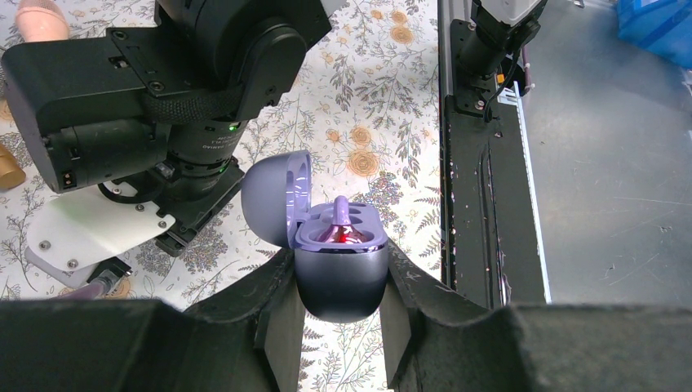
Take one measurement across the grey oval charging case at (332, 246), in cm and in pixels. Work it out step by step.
Real span ~ 5.4 cm
Endpoints: (269, 156), (376, 308)
Apparent span = sqrt((376 - 269)**2 + (308 - 156)**2) = 186 px
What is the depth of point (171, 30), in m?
0.20
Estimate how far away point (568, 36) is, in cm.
66.4
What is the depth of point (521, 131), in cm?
53.9
